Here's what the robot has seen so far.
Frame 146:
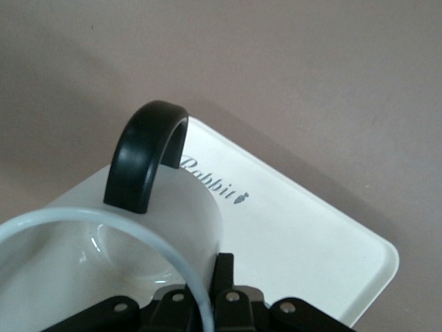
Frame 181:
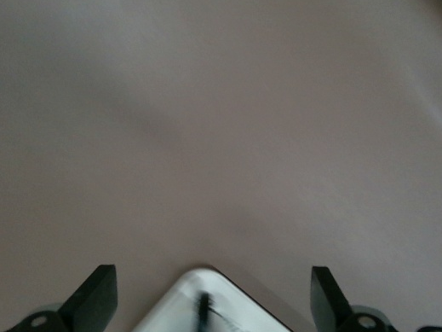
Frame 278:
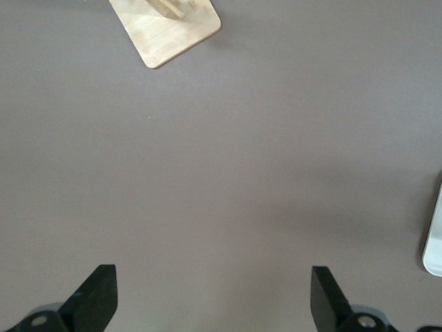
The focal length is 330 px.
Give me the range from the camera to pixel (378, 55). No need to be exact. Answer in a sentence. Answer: It's roughly 58 centimetres from the lens.
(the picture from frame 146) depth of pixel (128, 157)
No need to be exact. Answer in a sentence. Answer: That's 11 centimetres.
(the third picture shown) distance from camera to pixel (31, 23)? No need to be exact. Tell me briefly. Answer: 64 centimetres, roughly.
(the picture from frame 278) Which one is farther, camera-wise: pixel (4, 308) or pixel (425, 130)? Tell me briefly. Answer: Farther: pixel (4, 308)
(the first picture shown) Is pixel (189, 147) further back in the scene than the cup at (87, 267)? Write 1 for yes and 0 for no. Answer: 1
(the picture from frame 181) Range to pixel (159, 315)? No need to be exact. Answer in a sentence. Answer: It's roughly 41 centimetres from the lens.
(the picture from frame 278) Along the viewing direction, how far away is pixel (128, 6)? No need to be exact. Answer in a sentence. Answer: It's roughly 61 centimetres from the lens.
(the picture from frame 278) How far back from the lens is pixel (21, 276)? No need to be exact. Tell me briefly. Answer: Approximately 73 centimetres.
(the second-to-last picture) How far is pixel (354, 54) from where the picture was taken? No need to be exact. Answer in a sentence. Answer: Its depth is about 39 centimetres.
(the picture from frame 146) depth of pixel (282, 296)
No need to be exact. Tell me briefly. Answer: 36 centimetres, roughly.
